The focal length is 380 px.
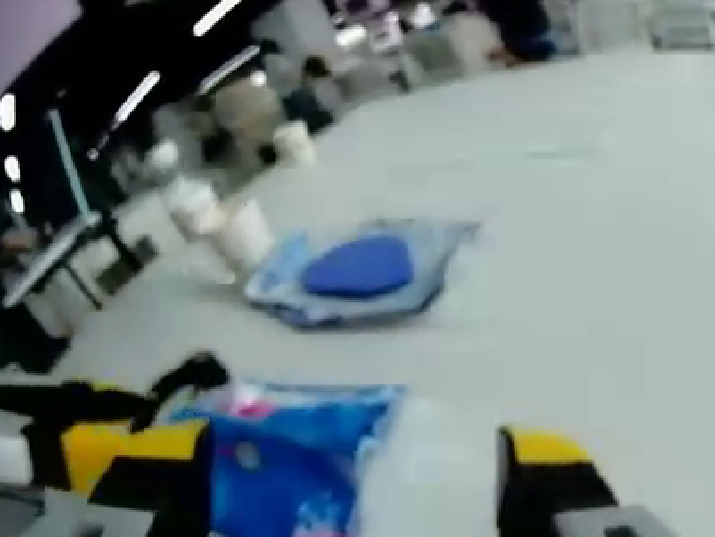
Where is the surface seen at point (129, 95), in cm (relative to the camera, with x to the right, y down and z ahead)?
(-287.3, -218.4, 379.7)

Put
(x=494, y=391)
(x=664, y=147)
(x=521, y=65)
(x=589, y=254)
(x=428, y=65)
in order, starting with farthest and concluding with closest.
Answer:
(x=428, y=65), (x=521, y=65), (x=664, y=147), (x=589, y=254), (x=494, y=391)

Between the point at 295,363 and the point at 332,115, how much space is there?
299.9 cm

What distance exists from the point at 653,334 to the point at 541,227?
0.455 feet

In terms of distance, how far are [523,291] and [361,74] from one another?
2821 millimetres

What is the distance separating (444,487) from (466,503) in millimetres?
14

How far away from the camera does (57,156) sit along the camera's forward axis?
55.6 cm

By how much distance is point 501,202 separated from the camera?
0.329m

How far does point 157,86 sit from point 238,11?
1373 mm

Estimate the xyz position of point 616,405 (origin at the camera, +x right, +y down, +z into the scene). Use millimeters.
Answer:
(121, 64, 139)

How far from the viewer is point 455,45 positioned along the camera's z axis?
208.8cm

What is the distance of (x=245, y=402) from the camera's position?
0.800 feet

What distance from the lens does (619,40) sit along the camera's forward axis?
1.326 m

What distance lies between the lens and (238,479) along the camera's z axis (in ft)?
0.597

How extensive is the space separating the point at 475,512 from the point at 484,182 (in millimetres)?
323

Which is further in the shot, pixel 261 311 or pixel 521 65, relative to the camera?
pixel 521 65

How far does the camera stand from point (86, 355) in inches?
18.02

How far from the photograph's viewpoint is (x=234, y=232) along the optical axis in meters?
0.351

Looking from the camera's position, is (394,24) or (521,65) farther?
(394,24)

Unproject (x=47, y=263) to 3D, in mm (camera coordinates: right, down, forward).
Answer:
(-582, -7, 538)

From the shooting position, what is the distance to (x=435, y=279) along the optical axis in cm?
25.4

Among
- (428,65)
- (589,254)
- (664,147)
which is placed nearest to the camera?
(589,254)

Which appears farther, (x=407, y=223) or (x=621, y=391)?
(x=407, y=223)
